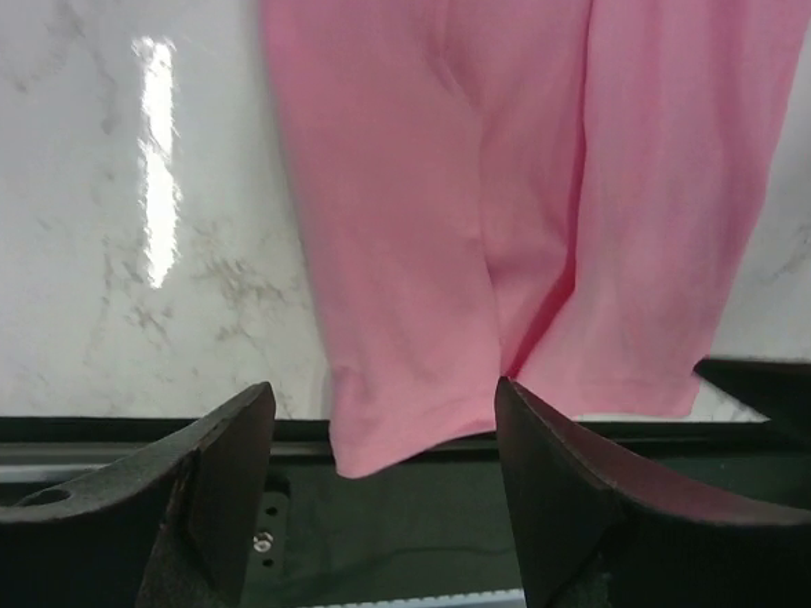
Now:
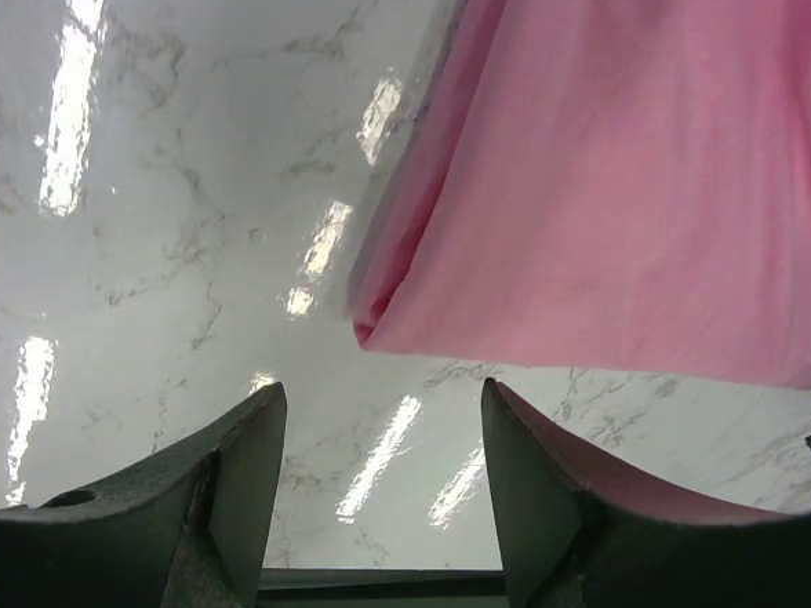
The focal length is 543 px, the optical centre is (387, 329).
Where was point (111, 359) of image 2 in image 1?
[39, 154]
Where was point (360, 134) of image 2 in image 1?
out of view
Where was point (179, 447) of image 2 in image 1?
on the gripper
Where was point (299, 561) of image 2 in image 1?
[299, 408]
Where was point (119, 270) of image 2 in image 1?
[17, 53]
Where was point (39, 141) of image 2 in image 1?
out of view
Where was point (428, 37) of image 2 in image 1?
out of view
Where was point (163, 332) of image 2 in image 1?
[75, 119]
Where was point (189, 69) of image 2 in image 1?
out of view
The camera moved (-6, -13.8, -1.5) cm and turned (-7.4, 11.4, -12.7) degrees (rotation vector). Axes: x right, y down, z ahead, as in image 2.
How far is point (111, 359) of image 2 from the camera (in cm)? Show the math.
Same point in image 1: (39, 154)
Lens distortion: small
Without the rotation = (39, 154) rotated by (7.4, -11.4, 12.7) degrees = (-99, -71)
Parallax in y = -71 − 359 = -430 px
Pixels from centre = -71 − 329 = -400 px
Depth = (focal length × move down − pixels from centre × move ahead) / parallax = (543 × (-13.8) − (-400) × (-1.5)) / (-430) = (-7493.4 − 600) / (-430) = -8093.4 / (-430) = 18.8 cm
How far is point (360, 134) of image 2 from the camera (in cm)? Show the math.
Same point in image 1: out of view, so can't triangulate
Depth ≈ 16.3 cm
